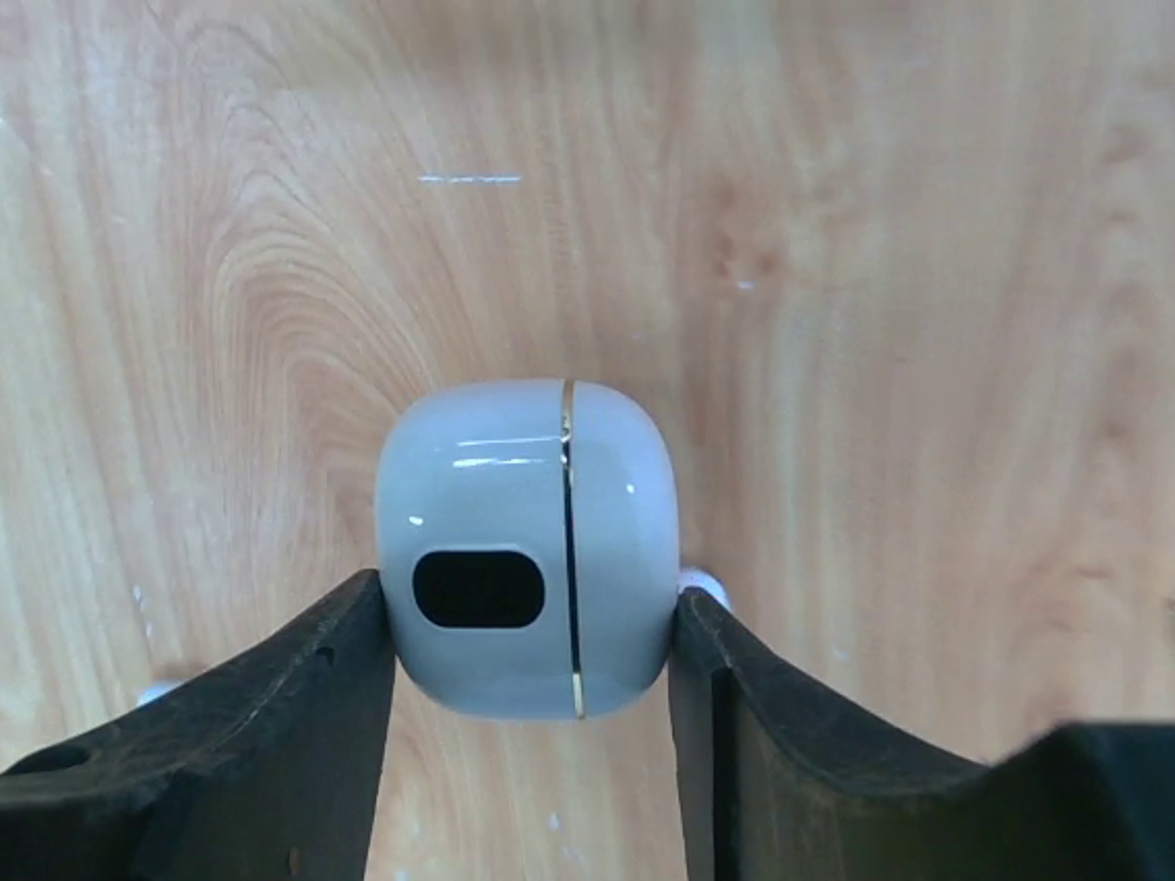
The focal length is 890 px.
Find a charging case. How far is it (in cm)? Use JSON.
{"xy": [522, 487], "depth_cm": 12.1}
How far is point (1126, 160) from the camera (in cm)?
21.8
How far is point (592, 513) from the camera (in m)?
0.12
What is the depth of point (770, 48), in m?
0.20
